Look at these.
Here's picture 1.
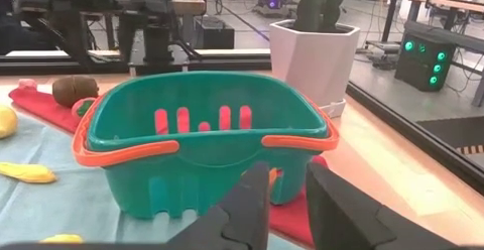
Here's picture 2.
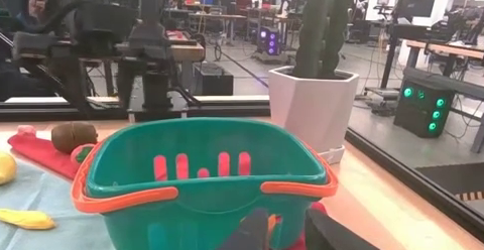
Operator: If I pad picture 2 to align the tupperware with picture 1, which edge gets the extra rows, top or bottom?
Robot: bottom
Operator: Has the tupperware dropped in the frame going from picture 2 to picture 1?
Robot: no
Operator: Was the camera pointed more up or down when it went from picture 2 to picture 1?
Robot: down
